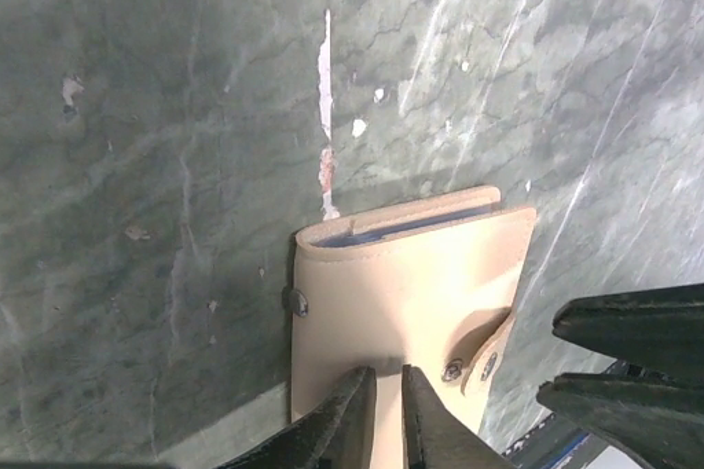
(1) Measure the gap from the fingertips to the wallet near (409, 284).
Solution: 2.8 cm
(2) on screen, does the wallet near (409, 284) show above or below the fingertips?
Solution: above
